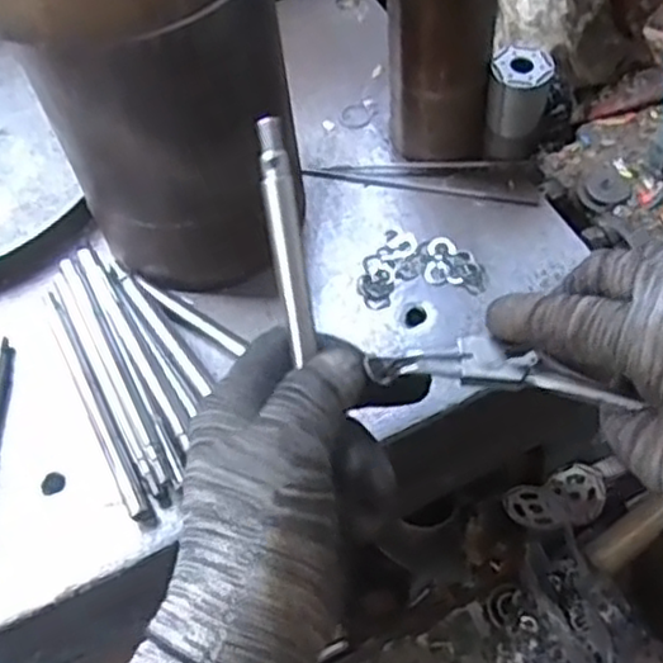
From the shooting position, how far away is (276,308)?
50.8cm

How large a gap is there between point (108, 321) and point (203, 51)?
17.4cm

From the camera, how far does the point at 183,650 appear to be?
288 millimetres

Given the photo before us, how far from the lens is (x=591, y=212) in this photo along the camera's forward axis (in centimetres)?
65.2

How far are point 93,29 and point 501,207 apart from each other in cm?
28.0

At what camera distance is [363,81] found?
2.032 feet

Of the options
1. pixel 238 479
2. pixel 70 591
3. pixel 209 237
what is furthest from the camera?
pixel 209 237

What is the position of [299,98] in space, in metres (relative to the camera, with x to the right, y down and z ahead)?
(-0.022, -0.166, 0.612)

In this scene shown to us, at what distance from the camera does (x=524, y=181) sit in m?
0.554

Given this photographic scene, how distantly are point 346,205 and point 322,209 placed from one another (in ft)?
0.052

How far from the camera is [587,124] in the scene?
71.8 centimetres

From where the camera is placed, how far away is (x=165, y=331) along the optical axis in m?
0.497

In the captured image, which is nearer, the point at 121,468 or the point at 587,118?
the point at 121,468

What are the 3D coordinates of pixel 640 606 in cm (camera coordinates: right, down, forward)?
(30.4, 27.0, 80.5)

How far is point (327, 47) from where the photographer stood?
0.643 metres

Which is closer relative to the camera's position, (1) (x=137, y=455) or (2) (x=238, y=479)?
(2) (x=238, y=479)

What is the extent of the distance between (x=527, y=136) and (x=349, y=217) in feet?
0.408

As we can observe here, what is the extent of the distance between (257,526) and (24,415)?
0.248 meters

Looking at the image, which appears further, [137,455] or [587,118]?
[587,118]

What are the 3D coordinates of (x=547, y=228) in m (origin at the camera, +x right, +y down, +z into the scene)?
(0.137, -0.065, 0.535)

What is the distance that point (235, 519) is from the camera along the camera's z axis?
11.73 inches

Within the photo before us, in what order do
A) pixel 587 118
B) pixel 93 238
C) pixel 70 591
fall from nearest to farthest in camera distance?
pixel 70 591
pixel 93 238
pixel 587 118

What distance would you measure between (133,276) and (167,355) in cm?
6.1
